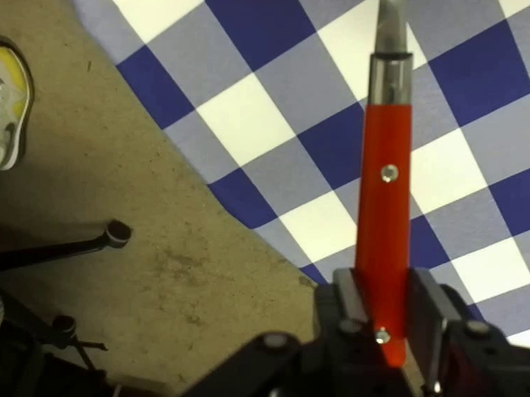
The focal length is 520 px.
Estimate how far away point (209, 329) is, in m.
1.477
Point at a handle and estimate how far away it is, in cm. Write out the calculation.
Location: (386, 190)
Edge pixels: (380, 328), (385, 104)
Size in the image = √((385 - 380)² + (328 - 104)²) = 224 px
True size ≈ 6.8 cm
Depth = focal length · true size / size in the image = 520 · 6.8 / 224 = 15.8 cm
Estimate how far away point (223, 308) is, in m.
1.417
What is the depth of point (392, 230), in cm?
15.6
